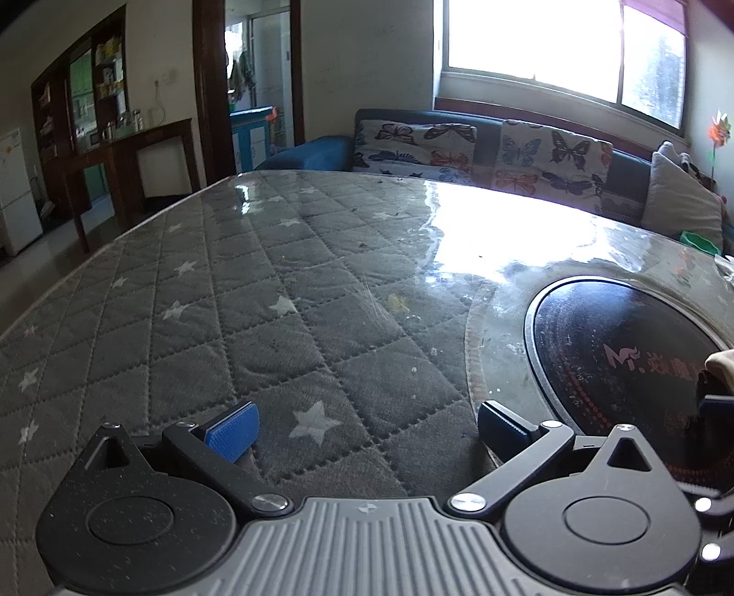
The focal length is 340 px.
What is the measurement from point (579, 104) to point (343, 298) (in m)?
2.568

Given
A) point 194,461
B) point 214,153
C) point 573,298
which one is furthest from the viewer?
point 214,153

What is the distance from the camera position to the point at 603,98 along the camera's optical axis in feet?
5.523

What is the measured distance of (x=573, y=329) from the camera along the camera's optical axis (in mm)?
218

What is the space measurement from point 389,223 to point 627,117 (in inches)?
103.68

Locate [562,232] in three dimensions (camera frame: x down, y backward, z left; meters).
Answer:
(-0.108, -0.353, -0.232)

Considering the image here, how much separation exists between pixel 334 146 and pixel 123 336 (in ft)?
4.904

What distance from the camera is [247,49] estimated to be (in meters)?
2.752

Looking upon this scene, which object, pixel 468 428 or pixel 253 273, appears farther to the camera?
pixel 253 273

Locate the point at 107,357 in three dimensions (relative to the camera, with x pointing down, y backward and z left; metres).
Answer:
(0.024, -0.185, 0.182)

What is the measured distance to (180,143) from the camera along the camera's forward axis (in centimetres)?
202.1

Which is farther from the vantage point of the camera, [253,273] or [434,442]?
[253,273]

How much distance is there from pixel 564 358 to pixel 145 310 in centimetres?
30.8

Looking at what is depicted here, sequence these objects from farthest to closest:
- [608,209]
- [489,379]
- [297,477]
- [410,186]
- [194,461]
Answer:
[608,209], [410,186], [489,379], [297,477], [194,461]

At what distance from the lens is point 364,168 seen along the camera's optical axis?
1.477 meters

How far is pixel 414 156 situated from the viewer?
150.9 cm

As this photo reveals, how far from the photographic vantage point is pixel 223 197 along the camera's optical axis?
44.3 cm

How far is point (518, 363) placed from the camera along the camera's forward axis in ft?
0.633

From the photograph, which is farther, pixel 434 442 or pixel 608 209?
pixel 608 209

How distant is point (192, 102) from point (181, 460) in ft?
8.769

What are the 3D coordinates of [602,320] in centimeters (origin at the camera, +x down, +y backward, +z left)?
(-0.2, -22.7, -18.6)

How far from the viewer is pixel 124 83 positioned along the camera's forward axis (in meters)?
1.740

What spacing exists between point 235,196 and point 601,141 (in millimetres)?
1751
